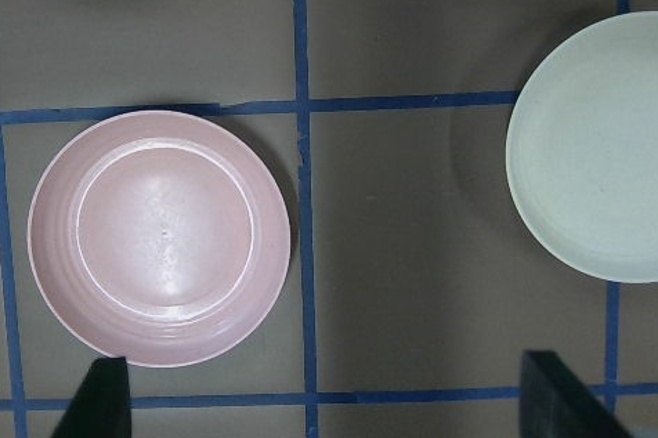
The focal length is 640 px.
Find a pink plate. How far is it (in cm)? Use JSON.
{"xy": [161, 234], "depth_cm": 51.2}
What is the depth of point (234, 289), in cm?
51.4
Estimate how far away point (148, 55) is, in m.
0.49
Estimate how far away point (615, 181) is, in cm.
49.0
